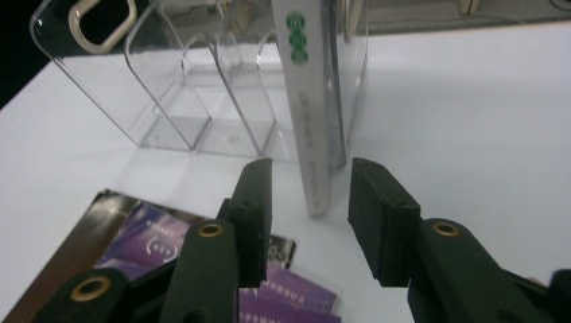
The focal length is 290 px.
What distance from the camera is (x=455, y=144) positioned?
9.64 inches

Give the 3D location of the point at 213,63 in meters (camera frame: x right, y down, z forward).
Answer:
(-0.097, -0.132, 0.394)

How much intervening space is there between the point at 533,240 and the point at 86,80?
0.379m

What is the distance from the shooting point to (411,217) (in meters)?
0.070

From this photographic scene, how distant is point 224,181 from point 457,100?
23.1 cm

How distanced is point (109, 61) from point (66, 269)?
0.199 metres

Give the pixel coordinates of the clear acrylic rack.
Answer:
(169, 94)

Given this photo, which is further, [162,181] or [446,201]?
[162,181]

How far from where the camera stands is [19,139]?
0.397 m

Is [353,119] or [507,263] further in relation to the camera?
[353,119]

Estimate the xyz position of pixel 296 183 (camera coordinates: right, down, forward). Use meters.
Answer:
(0.010, 0.019, 0.256)

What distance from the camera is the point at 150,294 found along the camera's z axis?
6.3cm

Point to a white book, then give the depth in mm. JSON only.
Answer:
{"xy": [306, 127], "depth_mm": 149}

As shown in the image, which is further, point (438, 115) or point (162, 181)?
point (162, 181)

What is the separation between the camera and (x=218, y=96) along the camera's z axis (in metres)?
0.349

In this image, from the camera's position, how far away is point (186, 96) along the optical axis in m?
0.291

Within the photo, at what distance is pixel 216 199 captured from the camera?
10.47 inches

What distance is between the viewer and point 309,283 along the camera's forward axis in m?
0.197

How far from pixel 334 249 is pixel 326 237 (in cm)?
1.1
